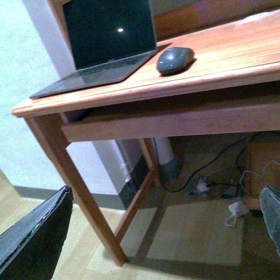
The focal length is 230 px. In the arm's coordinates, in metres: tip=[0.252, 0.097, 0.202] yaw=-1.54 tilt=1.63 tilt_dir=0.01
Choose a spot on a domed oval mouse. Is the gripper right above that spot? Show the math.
Domed oval mouse: pixel (175, 60)
Where the gripper would land: (188, 259)
Gap right in the picture ≈ 0.041 m, after correcting for the viewing angle (in raw pixels, the point is left of the landing spot)
Gap up in the picture ≈ 0.329 m
Picture right, in the arm's axes = (cos(yaw), sin(yaw)) = (cos(-1.54), sin(-1.54)) = (0.031, -1.000)
Picture up, in the arm's axes = (-sin(yaw), cos(yaw)) = (1.000, 0.031)
Move = gap right × picture right + gap up × picture up = 0.041 × (0.031, -1.000) + 0.329 × (1.000, 0.031) = (0.330, -0.031) m
Goal = tip + move = (0.252, 0.097) + (0.330, -0.031) = (0.582, 0.066) m
Distance to move = √(0.330² + (-0.031)²) = 0.331 m
Lined up (within 0.02 m)? 0.331 ≥ 0.02, so no
